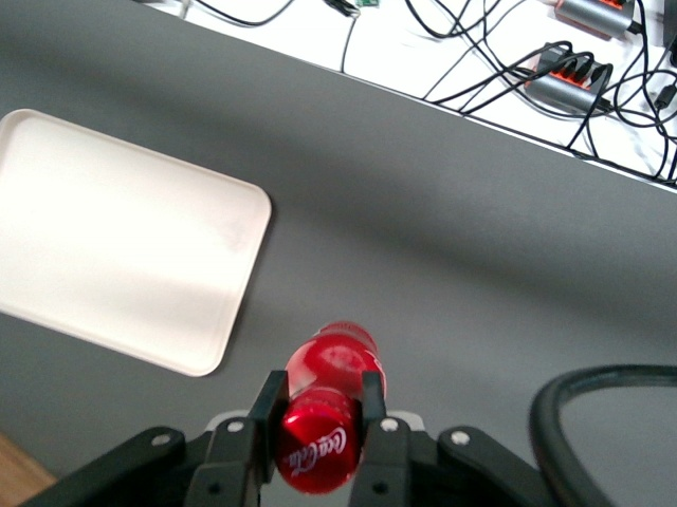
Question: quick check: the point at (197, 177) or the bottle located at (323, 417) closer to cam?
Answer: the bottle located at (323, 417)

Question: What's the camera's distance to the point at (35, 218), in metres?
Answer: 0.550 m

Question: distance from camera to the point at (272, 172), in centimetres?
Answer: 55.1 cm

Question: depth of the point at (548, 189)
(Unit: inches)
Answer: 21.8 in

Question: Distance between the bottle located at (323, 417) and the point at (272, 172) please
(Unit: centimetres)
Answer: 46.7 cm

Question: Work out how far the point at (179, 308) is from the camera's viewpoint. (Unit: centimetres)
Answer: 55.2 cm

